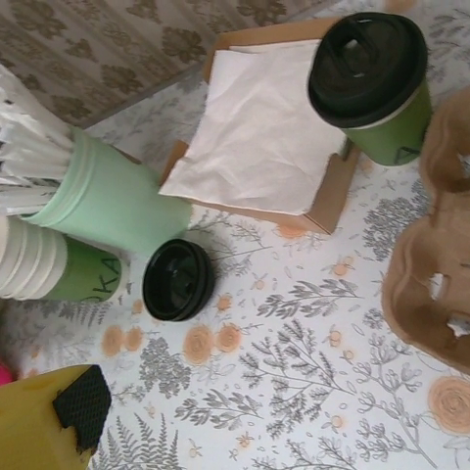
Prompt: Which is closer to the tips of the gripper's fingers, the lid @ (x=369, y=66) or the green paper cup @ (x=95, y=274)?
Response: the lid

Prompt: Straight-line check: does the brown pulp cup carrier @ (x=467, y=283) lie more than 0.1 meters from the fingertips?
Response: yes

